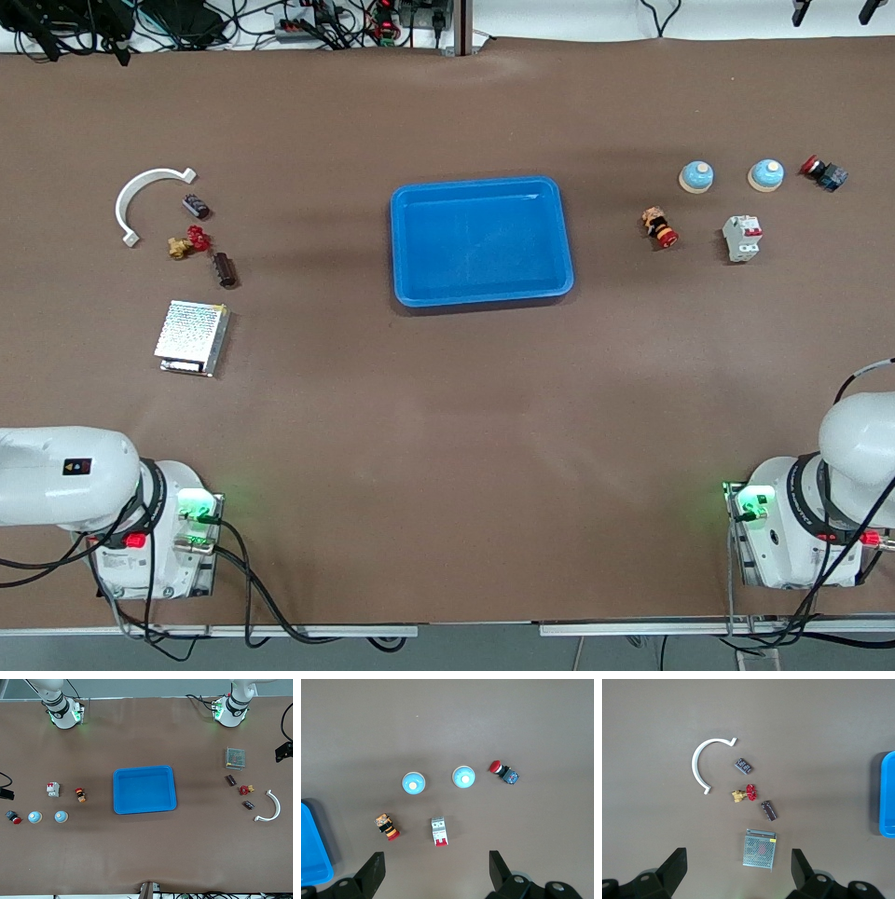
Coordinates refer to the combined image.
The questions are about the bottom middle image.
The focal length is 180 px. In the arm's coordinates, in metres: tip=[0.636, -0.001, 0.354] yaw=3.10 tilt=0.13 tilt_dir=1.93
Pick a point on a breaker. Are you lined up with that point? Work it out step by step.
Breaker: at (440, 831)
Spot straight below the gripper: (437, 782)
Gap right in the image ≈ 0.004 m
Gap up in the image ≈ -0.127 m
Image right, in the arm's axes = (cos(yaw), sin(yaw)) = (cos(3.10), sin(3.10)) = (-0.999, 0.042)
Image up, in the arm's axes = (-sin(yaw), cos(yaw)) = (-0.042, -0.999)
Move = gap right * image right + gap up * image up = 0.004 * (-0.999, 0.042) + (-0.127) * (-0.042, -0.999) = (0.001, 0.127) m
New position = tip + move = (0.636, -0.001) + (0.001, 0.127) = (0.637, 0.126) m
Length of the move = sqrt(0.001^2 + 0.127^2) = 0.127 m
Lined up (within 0.02 m)? 0.127 >= 0.02, so no
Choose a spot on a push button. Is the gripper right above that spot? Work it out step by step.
Push button: at (503, 772)
Spot straight below the gripper: (437, 782)
Gap right in the image ≈ 0.184 m
Gap up in the image ≈ 0.029 m
Image right, in the arm's axes = (cos(yaw), sin(yaw)) = (cos(3.10), sin(3.10)) = (-0.999, 0.042)
Image up, in the arm's axes = (-sin(yaw), cos(yaw)) = (-0.042, -0.999)
Move = gap right * image right + gap up * image up = 0.184 * (-0.999, 0.042) + 0.029 * (-0.042, -0.999) = (-0.185, -0.021) m
New position = tip + move = (0.636, -0.001) + (-0.185, -0.021) = (0.451, -0.022) m
Length of the move = sqrt((-0.185)^2 + (-0.021)^2) = 0.186 m
Lined up (within 0.02 m)? 0.186 >= 0.02, so no
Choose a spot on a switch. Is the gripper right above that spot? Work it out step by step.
Switch: at (387, 827)
Spot straight below the gripper: (437, 782)
Gap right in the image ≈ -0.146 m
Gap up in the image ≈ -0.122 m
Image right, in the arm's axes = (cos(yaw), sin(yaw)) = (cos(3.10), sin(3.10)) = (-0.999, 0.042)
Image up, in the arm's axes = (-sin(yaw), cos(yaw)) = (-0.042, -0.999)
Move = gap right * image right + gap up * image up = -0.146 * (-0.999, 0.042) + (-0.122) * (-0.042, -0.999) = (0.151, 0.116) m
New position = tip + move = (0.636, -0.001) + (0.151, 0.116) = (0.787, 0.115) m
Length of the move = sqrt(0.151^2 + 0.116^2) = 0.190 m
Lined up (within 0.02 m)? 0.190 >= 0.02, so no
